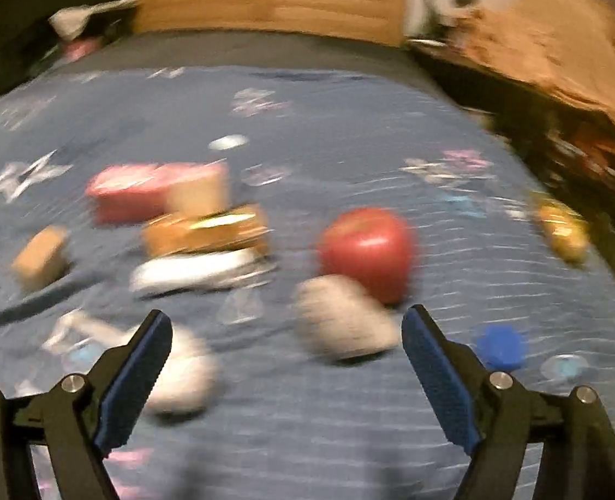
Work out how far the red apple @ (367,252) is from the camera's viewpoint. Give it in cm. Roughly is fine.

around 22 centimetres

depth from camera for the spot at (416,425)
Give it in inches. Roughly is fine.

around 7 inches

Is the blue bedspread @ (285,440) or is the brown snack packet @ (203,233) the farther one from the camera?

the brown snack packet

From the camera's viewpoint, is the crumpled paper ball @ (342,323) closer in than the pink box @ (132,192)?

yep

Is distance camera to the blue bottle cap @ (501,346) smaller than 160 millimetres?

nope

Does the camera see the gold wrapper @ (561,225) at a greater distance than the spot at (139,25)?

nope

